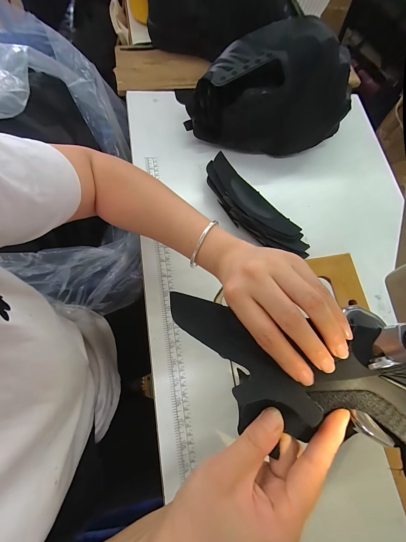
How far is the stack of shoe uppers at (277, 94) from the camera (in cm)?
40.4
